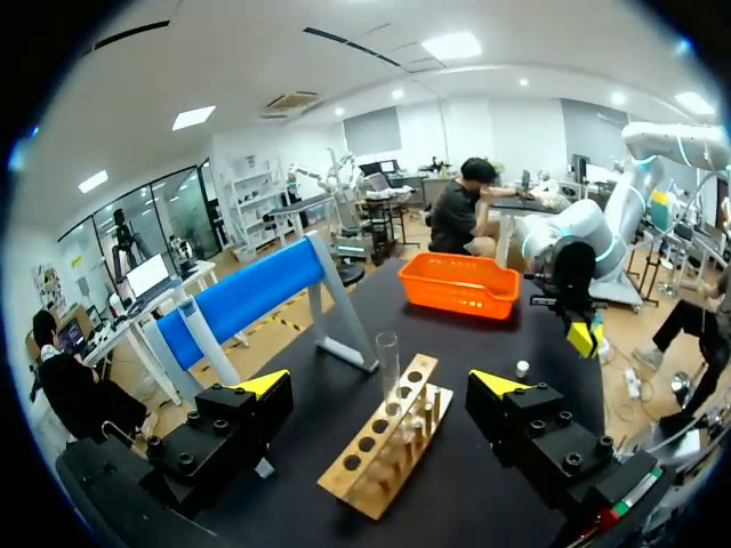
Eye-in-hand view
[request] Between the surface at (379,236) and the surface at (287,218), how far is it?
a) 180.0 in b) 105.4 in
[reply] b
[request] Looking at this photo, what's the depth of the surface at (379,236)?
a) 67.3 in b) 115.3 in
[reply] b
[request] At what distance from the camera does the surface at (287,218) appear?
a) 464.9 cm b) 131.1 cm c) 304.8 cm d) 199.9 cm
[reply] a
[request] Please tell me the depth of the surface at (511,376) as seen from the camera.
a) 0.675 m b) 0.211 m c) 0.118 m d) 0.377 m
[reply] d
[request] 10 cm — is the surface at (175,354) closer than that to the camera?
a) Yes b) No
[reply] b
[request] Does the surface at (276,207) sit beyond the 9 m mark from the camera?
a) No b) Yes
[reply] a
